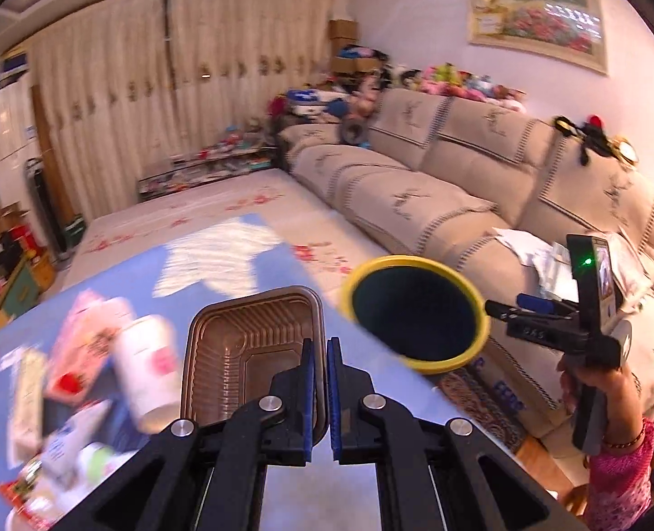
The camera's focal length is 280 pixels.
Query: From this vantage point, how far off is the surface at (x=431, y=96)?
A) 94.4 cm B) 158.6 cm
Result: B
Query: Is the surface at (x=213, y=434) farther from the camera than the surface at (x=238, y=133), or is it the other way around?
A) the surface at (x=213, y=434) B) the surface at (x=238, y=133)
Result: B
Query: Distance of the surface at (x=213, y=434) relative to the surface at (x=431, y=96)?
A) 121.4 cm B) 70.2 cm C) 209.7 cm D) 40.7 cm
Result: C
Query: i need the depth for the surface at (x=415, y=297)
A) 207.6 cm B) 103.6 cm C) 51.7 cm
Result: C
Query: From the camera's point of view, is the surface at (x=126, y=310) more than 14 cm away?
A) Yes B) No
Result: A
